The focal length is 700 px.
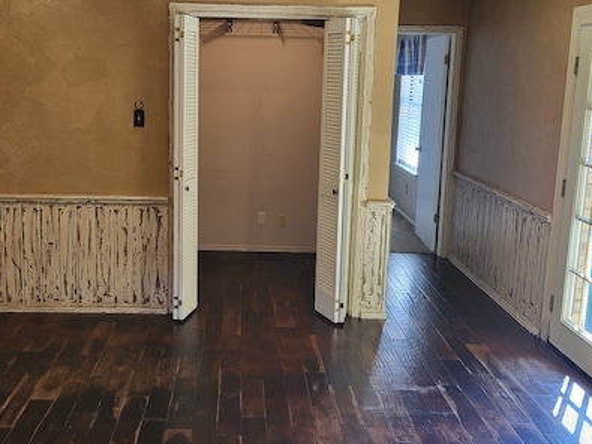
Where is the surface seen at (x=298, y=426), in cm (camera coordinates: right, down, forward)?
(1, 93, 320)

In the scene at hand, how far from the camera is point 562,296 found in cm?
418

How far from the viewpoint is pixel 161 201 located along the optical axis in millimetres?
4460

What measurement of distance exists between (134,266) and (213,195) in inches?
73.1

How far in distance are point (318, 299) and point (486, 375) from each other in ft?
4.11

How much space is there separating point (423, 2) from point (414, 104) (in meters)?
2.03

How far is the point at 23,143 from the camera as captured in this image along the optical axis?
14.2 feet

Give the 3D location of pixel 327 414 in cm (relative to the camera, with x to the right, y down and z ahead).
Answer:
(14, 90, 332)

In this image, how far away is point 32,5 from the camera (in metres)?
4.15

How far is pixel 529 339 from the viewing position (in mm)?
4432

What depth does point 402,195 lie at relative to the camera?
835 centimetres

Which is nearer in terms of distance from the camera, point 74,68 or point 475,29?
point 74,68

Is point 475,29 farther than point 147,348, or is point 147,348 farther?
point 475,29

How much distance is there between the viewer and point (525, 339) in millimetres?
4429

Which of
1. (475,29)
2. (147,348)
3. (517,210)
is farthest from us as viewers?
(475,29)

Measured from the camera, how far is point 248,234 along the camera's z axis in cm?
641

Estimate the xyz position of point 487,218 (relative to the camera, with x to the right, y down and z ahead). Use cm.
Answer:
(143, -3, 543)

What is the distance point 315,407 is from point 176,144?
179cm

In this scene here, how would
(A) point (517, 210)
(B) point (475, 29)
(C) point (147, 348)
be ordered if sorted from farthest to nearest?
(B) point (475, 29)
(A) point (517, 210)
(C) point (147, 348)

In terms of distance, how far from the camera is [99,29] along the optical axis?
422 centimetres

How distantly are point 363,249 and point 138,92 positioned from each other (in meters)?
1.75

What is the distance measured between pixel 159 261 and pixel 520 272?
2374 mm

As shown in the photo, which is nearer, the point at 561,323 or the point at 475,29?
the point at 561,323
